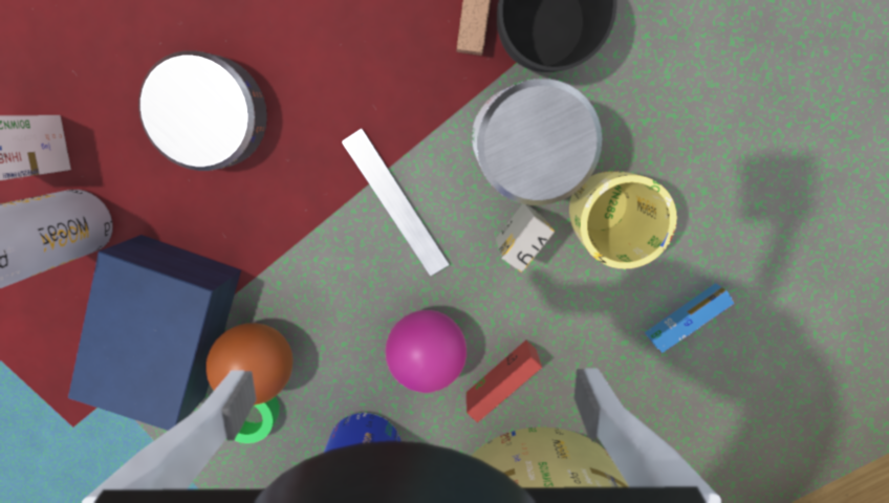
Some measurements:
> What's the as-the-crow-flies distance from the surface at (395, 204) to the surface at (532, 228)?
117 mm.
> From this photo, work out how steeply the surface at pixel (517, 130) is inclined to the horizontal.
0 deg.
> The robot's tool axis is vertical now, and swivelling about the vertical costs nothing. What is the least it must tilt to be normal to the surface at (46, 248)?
90 deg.
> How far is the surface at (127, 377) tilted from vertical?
90 deg.
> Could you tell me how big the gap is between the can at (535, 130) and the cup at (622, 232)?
16 mm.
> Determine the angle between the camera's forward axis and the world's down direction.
15 deg.
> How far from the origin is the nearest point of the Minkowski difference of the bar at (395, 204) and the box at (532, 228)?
44 mm.
